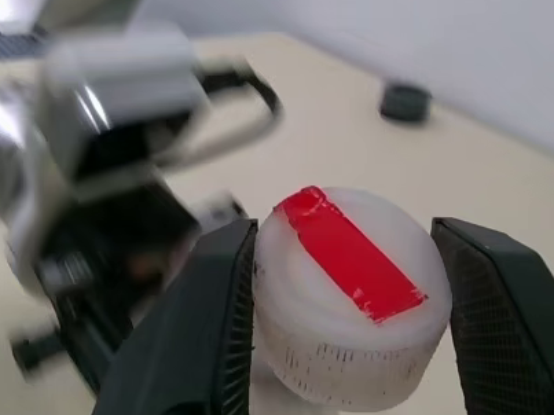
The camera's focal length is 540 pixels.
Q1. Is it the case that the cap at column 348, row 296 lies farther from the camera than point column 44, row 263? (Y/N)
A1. N.

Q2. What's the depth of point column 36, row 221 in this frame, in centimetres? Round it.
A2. 21 centimetres.

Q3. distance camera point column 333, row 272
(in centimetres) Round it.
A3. 9 centimetres.

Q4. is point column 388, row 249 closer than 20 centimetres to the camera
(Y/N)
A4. Y.

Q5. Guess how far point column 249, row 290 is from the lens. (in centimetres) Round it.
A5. 8 centimetres.

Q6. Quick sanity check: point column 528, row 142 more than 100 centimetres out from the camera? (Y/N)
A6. N.

